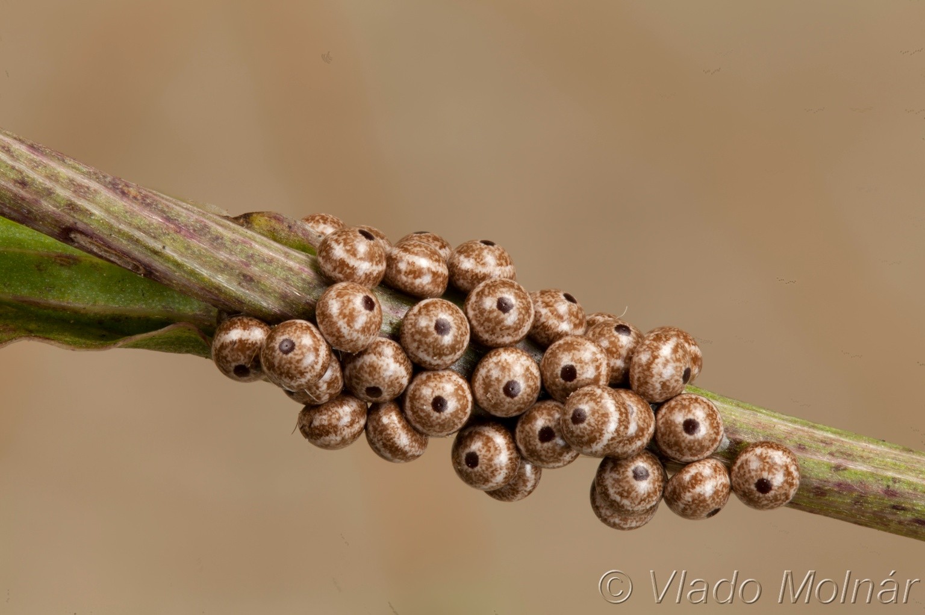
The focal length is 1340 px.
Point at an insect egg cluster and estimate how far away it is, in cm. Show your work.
Pixel: (508, 380)
Edge pixels: (226, 320), (795, 477)
Apparent size = √((795 − 226)² + (477 − 320)²) = 590 px
True size ≈ 1.5 cm
Depth = focal length × true size ÷ apparent size = 1340 × 1.5 ÷ 590 = 3.4 cm
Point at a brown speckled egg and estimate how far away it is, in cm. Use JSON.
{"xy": [660, 365], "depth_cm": 3.3}
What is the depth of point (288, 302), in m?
0.032
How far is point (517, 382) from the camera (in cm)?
3.3
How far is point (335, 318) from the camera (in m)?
0.031
